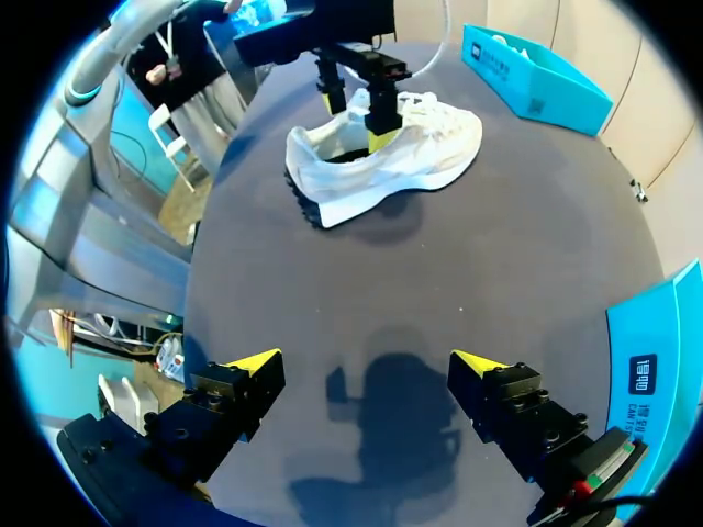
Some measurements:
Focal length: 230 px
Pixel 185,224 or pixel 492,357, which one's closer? Pixel 492,357
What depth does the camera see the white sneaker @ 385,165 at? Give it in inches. ~8.9 in
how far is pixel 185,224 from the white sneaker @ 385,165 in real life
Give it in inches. ~75.5 in
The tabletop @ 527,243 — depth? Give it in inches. ~9.8 in
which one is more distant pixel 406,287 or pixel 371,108 Pixel 406,287
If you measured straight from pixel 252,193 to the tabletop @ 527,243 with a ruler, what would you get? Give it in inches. ~16.5 in
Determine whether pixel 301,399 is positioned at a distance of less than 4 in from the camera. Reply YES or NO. NO
